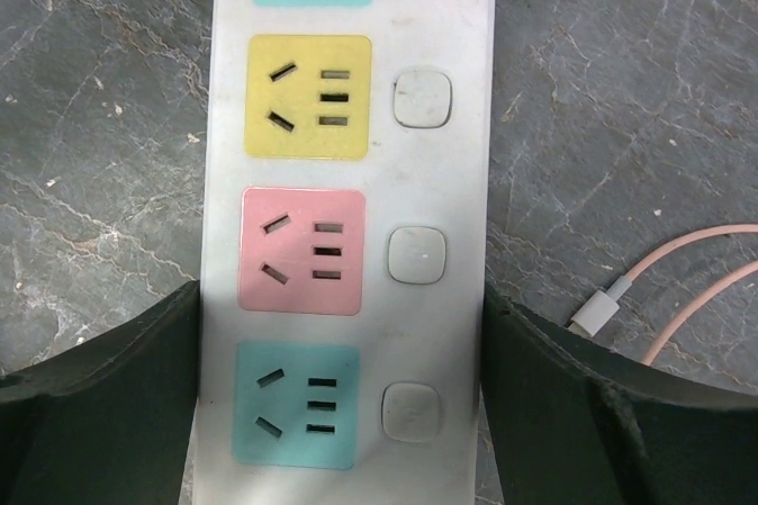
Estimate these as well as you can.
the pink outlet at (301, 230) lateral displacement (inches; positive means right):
-0.4
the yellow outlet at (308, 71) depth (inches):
5.2
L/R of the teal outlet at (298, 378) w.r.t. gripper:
left
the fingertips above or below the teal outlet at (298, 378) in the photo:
above
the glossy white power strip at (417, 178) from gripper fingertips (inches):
1.7
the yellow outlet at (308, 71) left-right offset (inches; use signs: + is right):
-0.3
